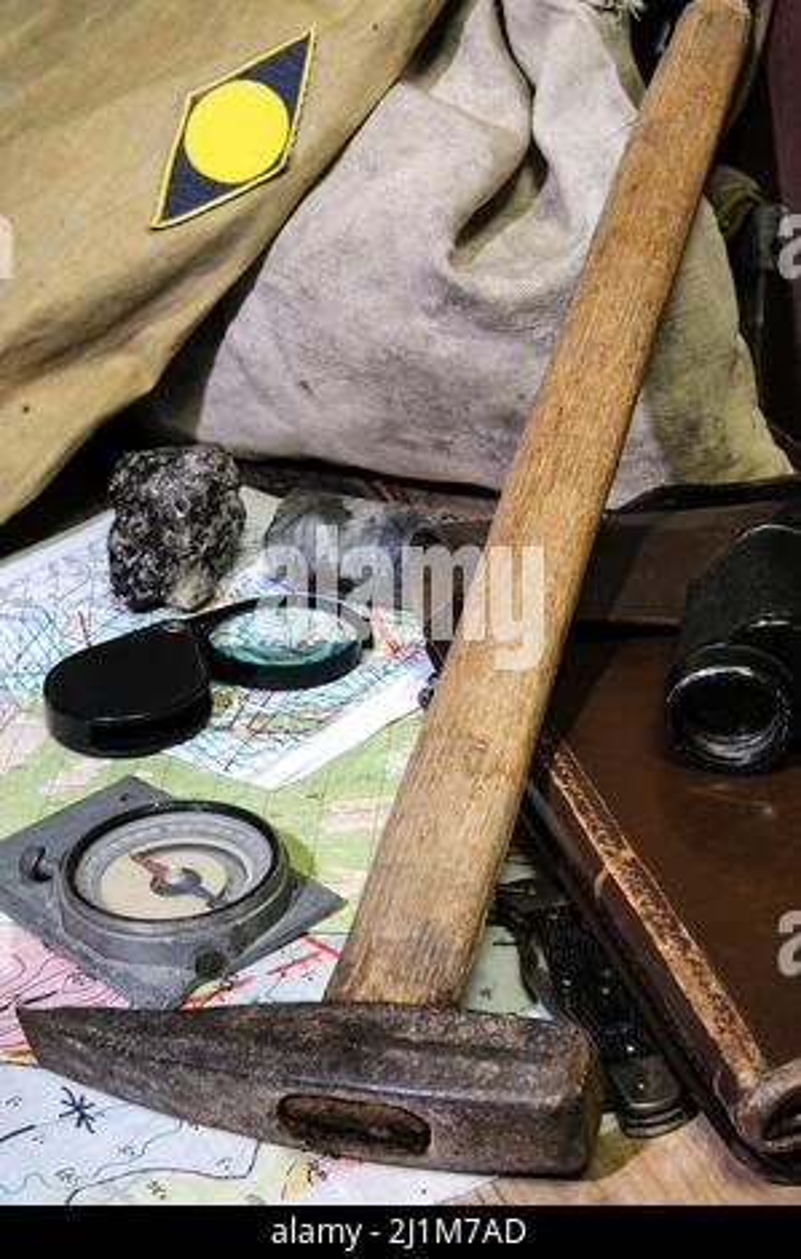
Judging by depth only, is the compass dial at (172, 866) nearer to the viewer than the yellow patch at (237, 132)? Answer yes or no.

yes

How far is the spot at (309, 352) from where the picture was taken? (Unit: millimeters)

1000mm

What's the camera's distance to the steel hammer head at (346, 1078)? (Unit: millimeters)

668mm

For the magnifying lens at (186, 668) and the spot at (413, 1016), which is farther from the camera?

the magnifying lens at (186, 668)

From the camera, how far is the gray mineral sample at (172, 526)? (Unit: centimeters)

93.9cm

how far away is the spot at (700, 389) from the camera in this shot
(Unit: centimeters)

95.9cm

